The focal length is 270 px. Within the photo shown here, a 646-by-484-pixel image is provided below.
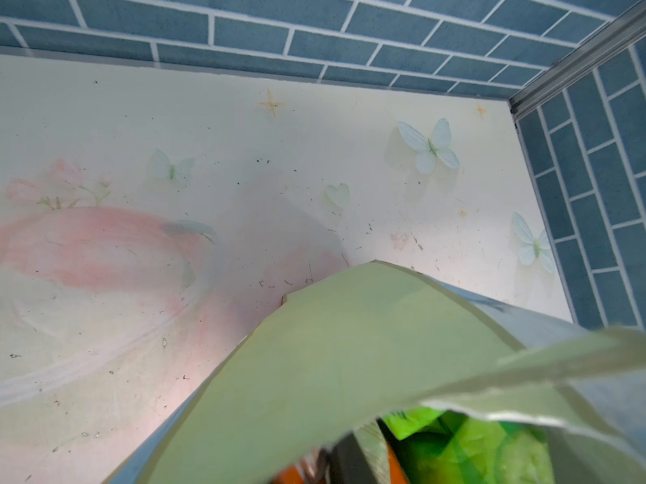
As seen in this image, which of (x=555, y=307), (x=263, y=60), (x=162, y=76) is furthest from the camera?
(x=555, y=307)

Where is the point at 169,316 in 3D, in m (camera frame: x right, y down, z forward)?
(-0.149, 0.068, 0.248)

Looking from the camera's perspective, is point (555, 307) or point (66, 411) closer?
point (66, 411)

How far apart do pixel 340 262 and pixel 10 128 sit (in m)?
0.346

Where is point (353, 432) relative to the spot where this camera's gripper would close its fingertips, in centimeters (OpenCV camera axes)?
(1.6, -0.3, -1.3)

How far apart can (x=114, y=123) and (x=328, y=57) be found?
26.6 centimetres

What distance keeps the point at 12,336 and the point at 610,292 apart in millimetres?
791

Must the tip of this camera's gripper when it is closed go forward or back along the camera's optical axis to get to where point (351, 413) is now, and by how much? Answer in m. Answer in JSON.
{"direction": "back", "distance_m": 0.020}

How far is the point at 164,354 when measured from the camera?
239 millimetres

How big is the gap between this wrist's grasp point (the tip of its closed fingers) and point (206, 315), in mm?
203

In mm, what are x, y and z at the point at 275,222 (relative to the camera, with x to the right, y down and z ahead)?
(-57, -20, 313)

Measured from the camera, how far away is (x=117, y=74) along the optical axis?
0.934ft

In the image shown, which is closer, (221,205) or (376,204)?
(221,205)

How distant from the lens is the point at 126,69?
11.41 inches

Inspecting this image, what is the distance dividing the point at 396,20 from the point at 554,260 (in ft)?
1.460

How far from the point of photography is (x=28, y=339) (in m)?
0.203

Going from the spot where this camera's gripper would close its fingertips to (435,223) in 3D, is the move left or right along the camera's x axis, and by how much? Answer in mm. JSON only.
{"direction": "right", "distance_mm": 170}

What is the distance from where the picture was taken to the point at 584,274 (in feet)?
1.703

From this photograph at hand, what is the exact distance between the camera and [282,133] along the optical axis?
0.345m

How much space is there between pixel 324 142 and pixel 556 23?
0.354 m

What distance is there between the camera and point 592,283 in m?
0.510

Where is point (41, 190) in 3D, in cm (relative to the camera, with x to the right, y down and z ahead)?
(-25.8, -4.5, 23.2)

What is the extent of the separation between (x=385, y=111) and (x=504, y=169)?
23.6cm

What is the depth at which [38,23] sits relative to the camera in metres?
0.244

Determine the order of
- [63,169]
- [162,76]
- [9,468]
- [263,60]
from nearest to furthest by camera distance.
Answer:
[9,468]
[63,169]
[162,76]
[263,60]

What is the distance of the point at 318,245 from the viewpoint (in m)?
0.328
